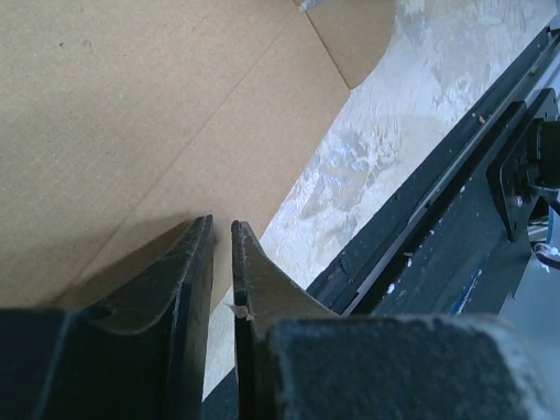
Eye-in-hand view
Along the approach axis only, how far from the fingertips to the cardboard at 110,74?
For the fingertips to be even with the cardboard at 110,74, the arm must advance 27mm.
Must the end effector translate rightward to align with the cardboard at 110,74? True or false?
False.
